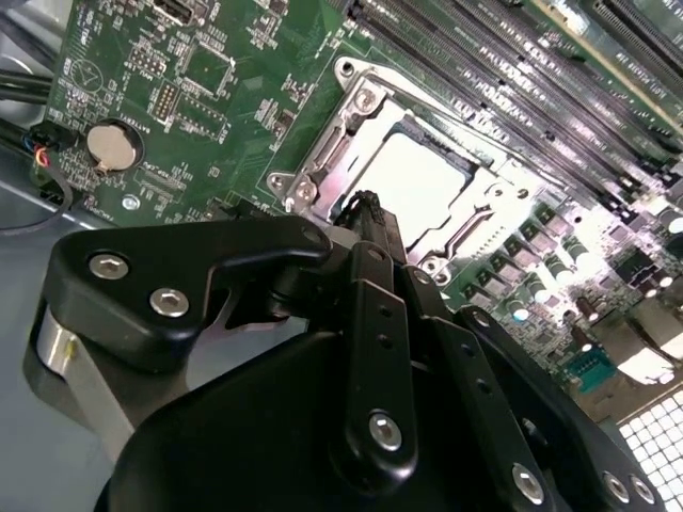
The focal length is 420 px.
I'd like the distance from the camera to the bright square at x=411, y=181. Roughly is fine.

18 cm

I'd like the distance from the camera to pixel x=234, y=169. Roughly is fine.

19 cm

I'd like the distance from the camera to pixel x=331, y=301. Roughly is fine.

11 cm

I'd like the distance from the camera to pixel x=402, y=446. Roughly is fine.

6 cm

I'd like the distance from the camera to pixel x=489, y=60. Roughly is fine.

16 cm

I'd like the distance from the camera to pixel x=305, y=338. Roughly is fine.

9 cm

